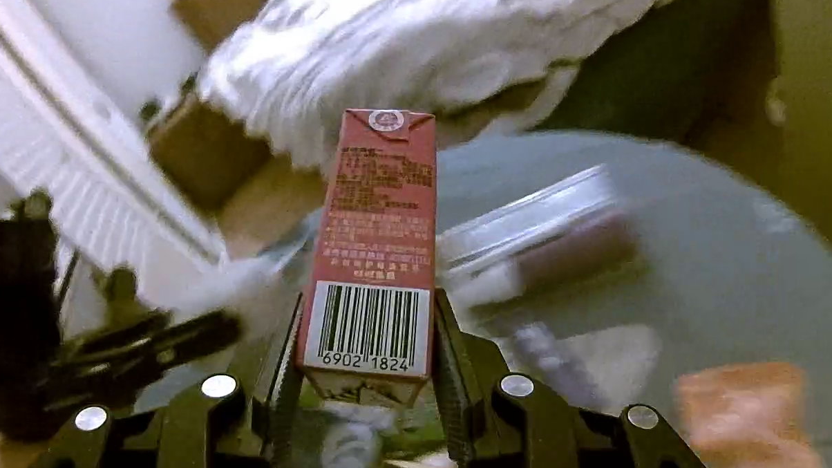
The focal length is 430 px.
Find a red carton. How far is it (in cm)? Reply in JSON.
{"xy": [363, 346], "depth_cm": 9.8}
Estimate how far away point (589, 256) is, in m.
0.204
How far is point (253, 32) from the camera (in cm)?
204.1
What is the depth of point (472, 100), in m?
0.515
